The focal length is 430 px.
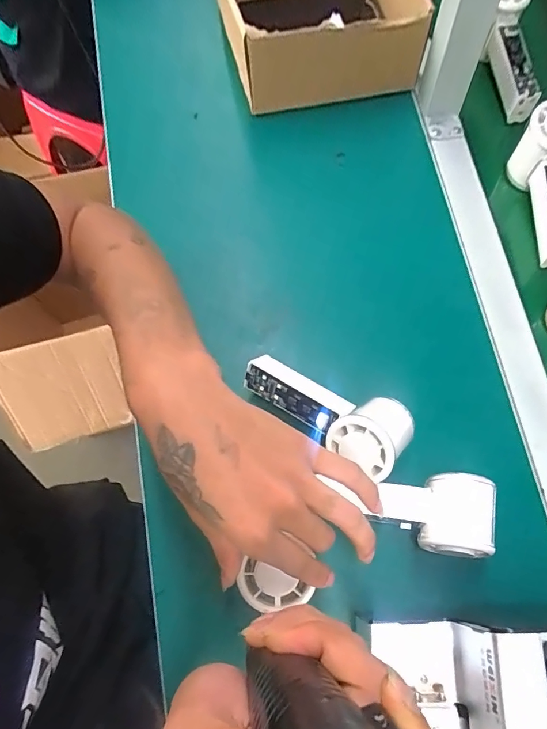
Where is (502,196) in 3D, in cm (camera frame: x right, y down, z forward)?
(27.6, -17.9, 55.6)

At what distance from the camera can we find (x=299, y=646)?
0.147 metres

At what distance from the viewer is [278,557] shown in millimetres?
228

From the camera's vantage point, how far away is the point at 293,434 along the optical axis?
26.1 cm

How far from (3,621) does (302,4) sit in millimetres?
757

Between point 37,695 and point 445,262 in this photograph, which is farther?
point 445,262

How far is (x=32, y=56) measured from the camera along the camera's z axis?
97.4cm

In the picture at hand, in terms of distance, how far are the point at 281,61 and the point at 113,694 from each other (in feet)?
2.133

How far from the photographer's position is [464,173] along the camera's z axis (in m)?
0.541

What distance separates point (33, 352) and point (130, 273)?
2.013 feet

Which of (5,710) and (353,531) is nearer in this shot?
(353,531)

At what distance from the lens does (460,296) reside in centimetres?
45.5

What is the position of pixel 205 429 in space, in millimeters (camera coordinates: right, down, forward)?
(-36, 42, 236)

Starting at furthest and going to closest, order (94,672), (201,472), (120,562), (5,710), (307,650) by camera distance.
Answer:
(120,562) > (94,672) > (5,710) > (201,472) > (307,650)

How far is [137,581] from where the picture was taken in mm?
429

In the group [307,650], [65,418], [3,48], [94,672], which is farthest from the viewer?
[3,48]

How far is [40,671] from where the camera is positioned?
31.1 cm

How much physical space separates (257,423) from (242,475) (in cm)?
3.4

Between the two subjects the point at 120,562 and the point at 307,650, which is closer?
the point at 307,650

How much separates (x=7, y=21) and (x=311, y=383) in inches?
36.04

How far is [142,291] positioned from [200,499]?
0.483ft

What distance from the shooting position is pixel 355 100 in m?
0.583

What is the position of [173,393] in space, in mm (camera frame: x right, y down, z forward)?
(-54, 23, 247)
